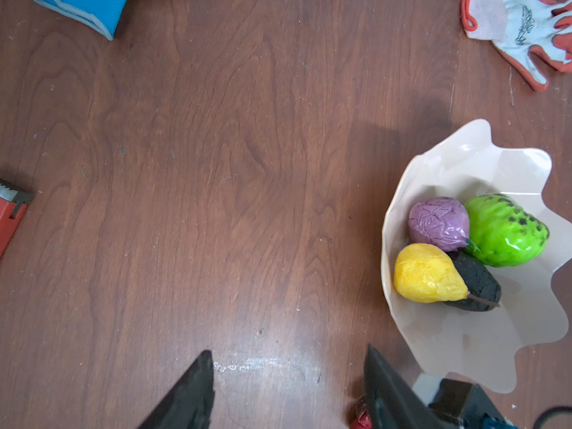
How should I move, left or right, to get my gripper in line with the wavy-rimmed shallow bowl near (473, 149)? Hmm, right.
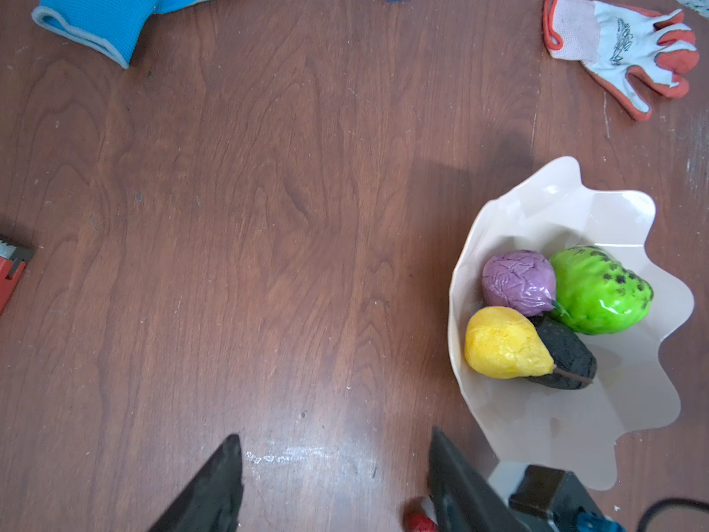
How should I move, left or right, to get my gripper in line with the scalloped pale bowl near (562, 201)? Hmm, right.
